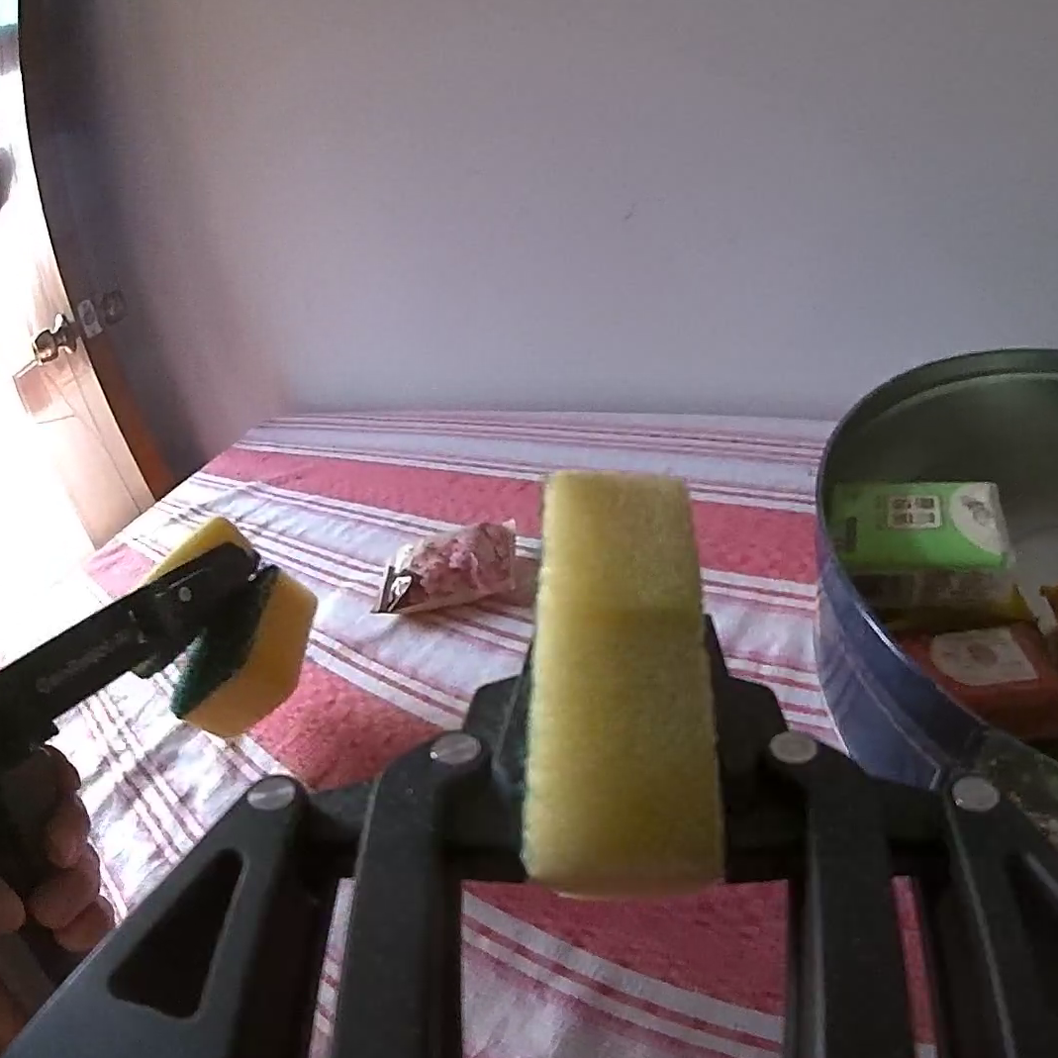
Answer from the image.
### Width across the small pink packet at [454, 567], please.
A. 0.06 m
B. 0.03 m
B

